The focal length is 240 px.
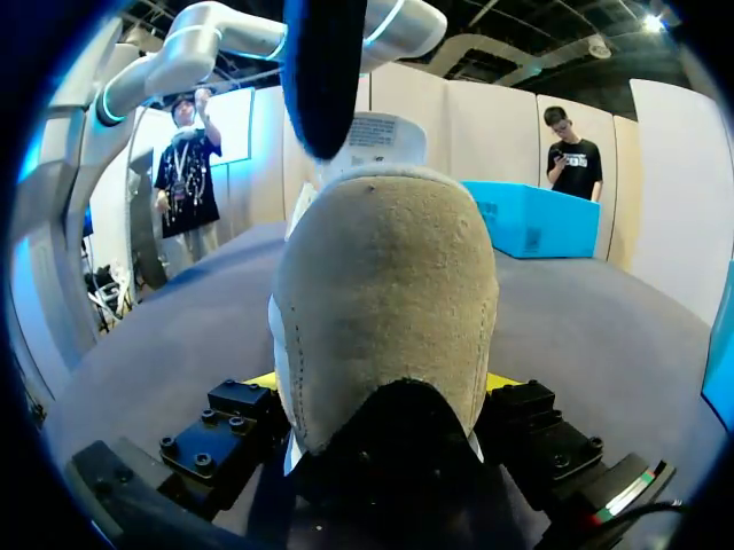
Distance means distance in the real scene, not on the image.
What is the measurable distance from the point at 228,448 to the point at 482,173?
6.808 ft

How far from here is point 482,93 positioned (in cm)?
140.9

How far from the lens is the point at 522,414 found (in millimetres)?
65

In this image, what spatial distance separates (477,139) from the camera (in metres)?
1.588

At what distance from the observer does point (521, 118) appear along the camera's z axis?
1.416 metres

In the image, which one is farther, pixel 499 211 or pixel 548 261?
pixel 499 211

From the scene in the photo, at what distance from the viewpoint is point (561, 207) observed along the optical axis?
377mm

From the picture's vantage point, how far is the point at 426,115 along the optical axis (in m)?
1.497

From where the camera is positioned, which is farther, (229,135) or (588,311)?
(229,135)

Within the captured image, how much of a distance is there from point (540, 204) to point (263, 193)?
6.412 ft

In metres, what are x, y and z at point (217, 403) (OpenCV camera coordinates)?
(-0.058, 0.043, 0.062)

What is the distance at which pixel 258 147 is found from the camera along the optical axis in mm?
1542

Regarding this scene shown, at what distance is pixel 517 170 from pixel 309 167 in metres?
1.693

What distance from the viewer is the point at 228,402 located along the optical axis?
2.48 inches

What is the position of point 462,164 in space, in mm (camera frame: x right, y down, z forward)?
(645, -948, 1703)

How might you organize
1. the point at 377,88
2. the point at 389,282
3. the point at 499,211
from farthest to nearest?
1. the point at 377,88
2. the point at 499,211
3. the point at 389,282

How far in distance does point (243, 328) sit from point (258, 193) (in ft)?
6.271

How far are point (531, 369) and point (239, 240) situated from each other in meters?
0.689

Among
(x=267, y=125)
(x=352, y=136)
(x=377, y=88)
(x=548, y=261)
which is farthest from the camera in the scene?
(x=267, y=125)

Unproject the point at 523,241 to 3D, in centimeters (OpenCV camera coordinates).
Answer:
(26.5, -7.7, 39.5)

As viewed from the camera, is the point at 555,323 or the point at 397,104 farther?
the point at 397,104

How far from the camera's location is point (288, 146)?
1.616m

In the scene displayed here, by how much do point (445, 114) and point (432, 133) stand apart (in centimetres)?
24.6
